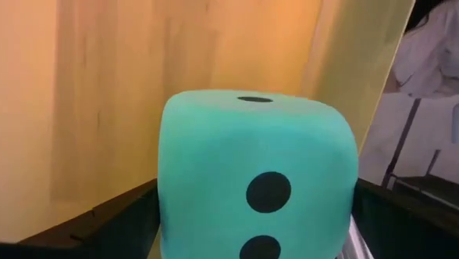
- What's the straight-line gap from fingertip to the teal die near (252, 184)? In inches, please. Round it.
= 1
